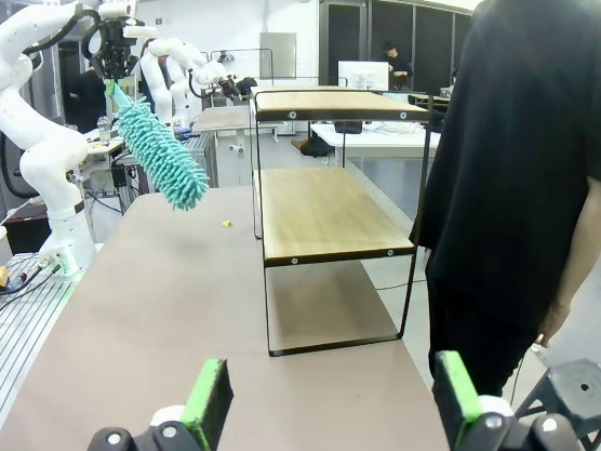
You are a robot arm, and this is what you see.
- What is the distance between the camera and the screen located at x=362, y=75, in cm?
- 577.7 centimetres
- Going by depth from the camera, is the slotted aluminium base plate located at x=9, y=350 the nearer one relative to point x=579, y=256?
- no
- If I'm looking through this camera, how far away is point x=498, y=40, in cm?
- 52.8 centimetres
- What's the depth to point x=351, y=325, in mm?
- 587 millimetres
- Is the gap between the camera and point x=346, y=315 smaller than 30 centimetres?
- no
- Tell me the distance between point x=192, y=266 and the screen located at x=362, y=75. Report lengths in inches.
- 222.5 inches
